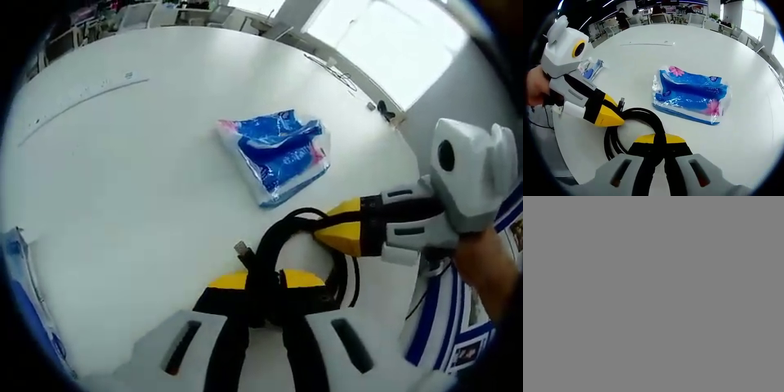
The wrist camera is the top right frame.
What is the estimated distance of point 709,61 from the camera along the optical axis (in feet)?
0.733

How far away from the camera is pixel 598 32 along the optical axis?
324.6cm

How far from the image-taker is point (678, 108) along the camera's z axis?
0.462 ft

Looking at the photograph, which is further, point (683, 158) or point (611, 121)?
point (611, 121)

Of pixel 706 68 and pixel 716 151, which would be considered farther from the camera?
pixel 706 68

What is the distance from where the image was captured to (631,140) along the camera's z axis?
0.411 feet

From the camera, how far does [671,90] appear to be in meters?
0.156

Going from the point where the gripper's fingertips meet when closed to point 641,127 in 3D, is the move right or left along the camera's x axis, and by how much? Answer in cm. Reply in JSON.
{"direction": "left", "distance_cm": 3.9}

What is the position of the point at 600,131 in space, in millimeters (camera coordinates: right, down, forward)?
(-117, 75, 136)

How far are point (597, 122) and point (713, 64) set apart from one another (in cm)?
30.9

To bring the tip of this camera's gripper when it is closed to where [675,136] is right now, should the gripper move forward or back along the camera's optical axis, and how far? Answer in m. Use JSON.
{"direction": "back", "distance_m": 0.034}

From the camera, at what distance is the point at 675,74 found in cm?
19.0

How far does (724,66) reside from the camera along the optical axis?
8.04 inches

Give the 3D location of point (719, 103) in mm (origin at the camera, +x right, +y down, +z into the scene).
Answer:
(111, 15, 127)

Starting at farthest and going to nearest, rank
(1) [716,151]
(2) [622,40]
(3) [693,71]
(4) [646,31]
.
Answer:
(4) [646,31]
(2) [622,40]
(3) [693,71]
(1) [716,151]

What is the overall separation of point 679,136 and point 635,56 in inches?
10.92

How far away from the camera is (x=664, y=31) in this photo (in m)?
0.439

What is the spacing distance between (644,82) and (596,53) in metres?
0.527

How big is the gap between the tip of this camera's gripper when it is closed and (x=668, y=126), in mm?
9

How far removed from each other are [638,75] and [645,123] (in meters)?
0.124

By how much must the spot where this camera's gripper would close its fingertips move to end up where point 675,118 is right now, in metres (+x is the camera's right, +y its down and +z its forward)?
(0.018, -0.016, 0.013)

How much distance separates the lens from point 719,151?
93mm

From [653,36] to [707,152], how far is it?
1.683 feet

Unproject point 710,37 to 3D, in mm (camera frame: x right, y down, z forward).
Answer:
(329, -361, 374)

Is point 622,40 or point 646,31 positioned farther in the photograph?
point 646,31

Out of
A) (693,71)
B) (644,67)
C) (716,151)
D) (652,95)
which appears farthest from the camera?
(644,67)

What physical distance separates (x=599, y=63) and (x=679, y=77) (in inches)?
11.40
